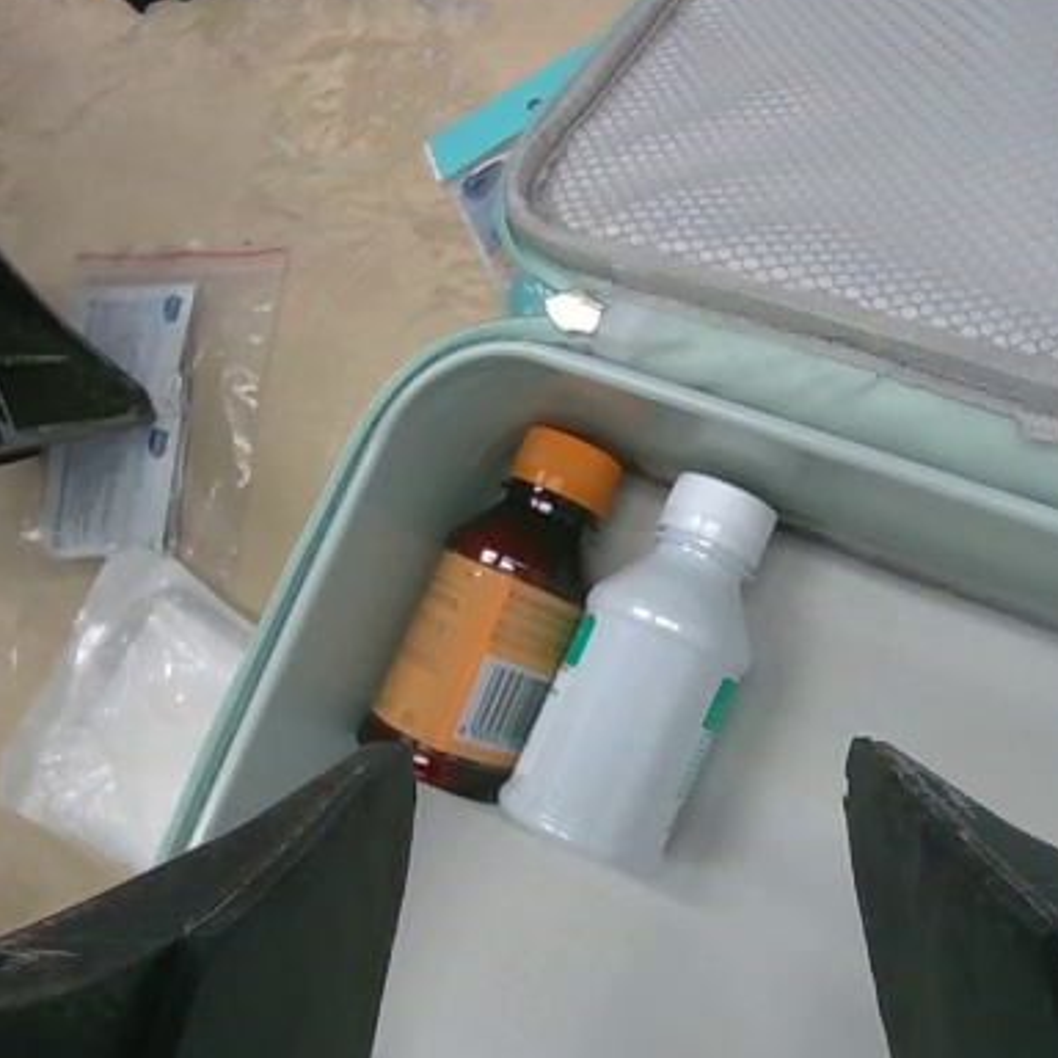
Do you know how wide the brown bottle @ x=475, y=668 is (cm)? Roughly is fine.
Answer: about 4 cm
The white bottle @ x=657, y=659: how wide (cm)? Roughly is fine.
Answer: about 4 cm
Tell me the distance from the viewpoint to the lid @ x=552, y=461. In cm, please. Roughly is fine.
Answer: about 29 cm
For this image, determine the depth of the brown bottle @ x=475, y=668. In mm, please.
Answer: about 277 mm
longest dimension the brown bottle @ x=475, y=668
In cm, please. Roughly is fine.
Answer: about 10 cm
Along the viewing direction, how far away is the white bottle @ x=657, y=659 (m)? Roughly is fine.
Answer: about 0.27 m
